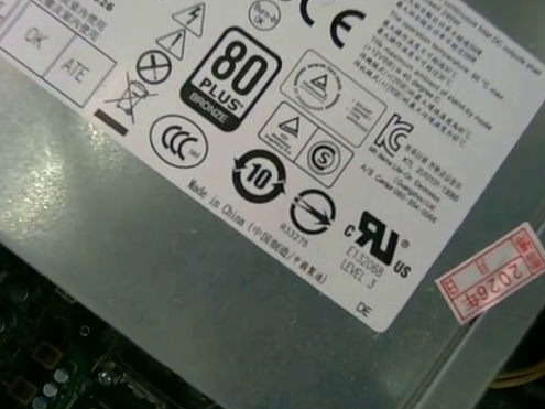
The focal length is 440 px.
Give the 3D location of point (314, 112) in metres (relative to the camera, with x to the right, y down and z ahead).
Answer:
(0.005, -0.012, 0.057)

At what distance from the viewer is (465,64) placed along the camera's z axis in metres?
0.060

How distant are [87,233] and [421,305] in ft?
0.145

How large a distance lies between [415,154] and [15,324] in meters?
0.194

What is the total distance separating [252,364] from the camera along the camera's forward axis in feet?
0.182

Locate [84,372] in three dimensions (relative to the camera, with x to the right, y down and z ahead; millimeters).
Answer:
(-83, 74, 186)

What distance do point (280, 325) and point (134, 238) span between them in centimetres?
2.2

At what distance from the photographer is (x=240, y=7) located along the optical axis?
0.057 metres

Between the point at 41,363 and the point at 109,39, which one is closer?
the point at 109,39

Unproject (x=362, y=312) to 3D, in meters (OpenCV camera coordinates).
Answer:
(0.012, 0.014, 0.057)

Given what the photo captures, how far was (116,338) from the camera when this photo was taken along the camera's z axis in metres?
0.191

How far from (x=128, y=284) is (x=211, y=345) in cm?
1.3

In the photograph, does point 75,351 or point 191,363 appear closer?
point 191,363

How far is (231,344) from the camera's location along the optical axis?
0.182 ft

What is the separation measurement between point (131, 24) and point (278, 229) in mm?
33

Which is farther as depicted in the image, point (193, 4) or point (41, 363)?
point (41, 363)

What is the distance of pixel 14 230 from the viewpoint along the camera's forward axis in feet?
0.175

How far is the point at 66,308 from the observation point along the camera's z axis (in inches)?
7.45

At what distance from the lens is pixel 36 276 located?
189 millimetres

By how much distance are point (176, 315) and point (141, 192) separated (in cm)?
1.6

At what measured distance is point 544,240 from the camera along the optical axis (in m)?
0.060
